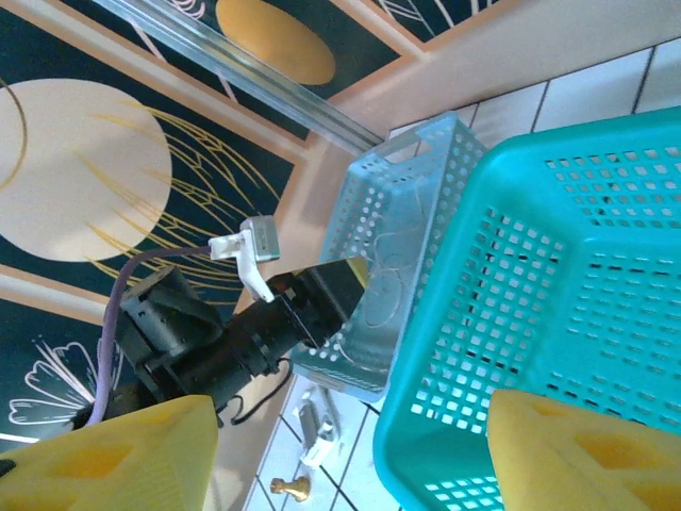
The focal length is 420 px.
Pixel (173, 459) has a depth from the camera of 2.9 inches.
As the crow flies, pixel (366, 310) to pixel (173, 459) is 19.4 inches.
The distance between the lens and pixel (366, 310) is 22.1 inches.
